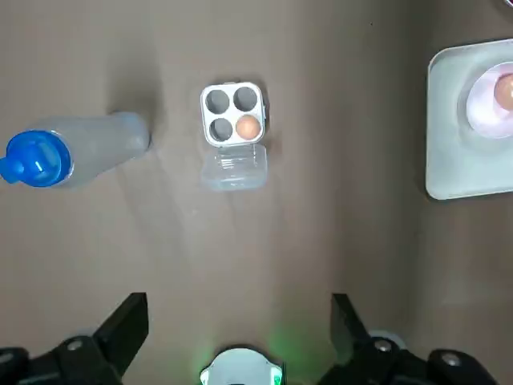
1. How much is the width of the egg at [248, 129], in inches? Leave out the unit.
1.6
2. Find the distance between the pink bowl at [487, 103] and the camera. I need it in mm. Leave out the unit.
539
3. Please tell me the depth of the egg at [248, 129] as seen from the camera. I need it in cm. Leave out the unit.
52.0
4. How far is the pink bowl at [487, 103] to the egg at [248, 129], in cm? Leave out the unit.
42.2
